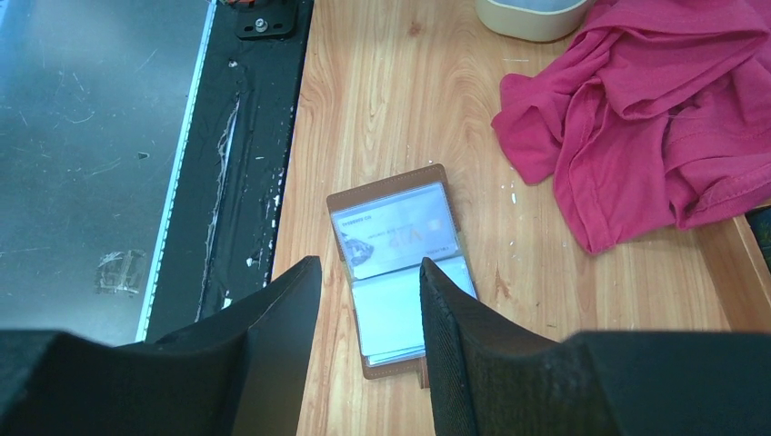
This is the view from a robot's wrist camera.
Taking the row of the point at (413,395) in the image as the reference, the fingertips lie above it.
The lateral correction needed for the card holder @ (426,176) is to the right.
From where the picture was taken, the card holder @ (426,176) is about 31 cm away.
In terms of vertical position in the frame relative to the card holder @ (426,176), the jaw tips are further down.
